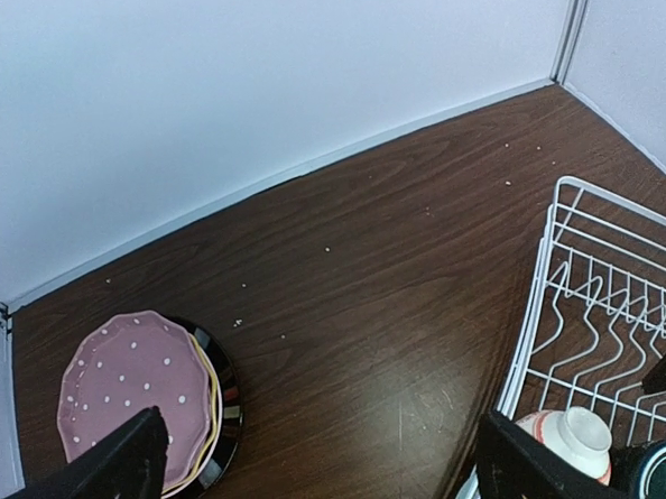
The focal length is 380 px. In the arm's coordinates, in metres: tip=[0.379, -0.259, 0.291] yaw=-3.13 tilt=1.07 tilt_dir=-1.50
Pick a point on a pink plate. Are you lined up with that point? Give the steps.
Pink plate: pixel (139, 363)
Spot straight below the gripper: (351, 471)
Gap right in the picture: about -0.210 m
Gap up in the picture: about 0.091 m
Picture right, in the arm's axes = (cos(yaw), sin(yaw)) = (cos(-3.13), sin(-3.13)) = (-1.000, -0.012)
Picture up, in the arm's axes = (-sin(yaw), cos(yaw)) = (0.012, -1.000)
Move = gap right * picture right + gap up * picture up = -0.210 * (-1.000, -0.012) + 0.091 * (0.012, -1.000) = (0.211, -0.088) m
New position = tip + move = (0.379, -0.259) + (0.211, -0.088) = (0.590, -0.347) m
Length of the move = sqrt(0.211^2 + (-0.088)^2) = 0.229 m
Lined up (within 0.02 m)? 0.229 >= 0.02, so no
